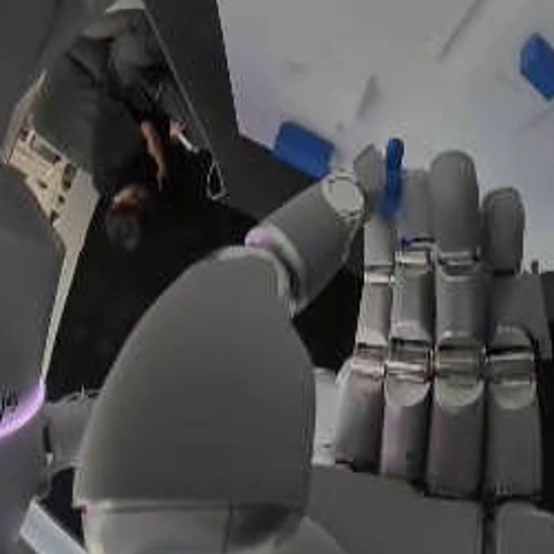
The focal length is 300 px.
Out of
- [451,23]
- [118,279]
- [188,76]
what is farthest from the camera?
[118,279]

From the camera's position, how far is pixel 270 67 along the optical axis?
0.23m

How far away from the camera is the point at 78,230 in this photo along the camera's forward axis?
4.741 ft

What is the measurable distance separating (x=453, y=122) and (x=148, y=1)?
0.887 feet

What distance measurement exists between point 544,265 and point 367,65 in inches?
10.09

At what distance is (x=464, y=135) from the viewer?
0.573 feet

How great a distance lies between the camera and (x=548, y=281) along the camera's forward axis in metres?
0.25

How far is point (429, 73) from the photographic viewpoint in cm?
15.2

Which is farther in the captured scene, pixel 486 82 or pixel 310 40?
pixel 310 40

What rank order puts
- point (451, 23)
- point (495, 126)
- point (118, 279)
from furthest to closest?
point (118, 279) > point (495, 126) > point (451, 23)

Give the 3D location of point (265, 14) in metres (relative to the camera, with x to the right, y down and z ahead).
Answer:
(-0.012, -0.147, 0.180)

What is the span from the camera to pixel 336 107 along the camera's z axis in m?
0.23

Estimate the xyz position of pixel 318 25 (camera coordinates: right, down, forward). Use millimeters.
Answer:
(23, -132, 167)

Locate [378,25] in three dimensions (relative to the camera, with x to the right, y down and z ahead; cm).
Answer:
(5.5, -11.9, 14.4)

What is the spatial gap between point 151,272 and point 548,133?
1.35m

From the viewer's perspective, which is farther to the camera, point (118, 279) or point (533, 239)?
point (118, 279)

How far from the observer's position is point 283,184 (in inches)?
18.03

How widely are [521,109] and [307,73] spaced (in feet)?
0.51

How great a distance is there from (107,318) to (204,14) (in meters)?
1.24

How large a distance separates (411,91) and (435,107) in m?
0.02

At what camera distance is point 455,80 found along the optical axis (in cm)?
14.4

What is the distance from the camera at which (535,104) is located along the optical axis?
0.387 ft

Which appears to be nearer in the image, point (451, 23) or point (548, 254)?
point (451, 23)
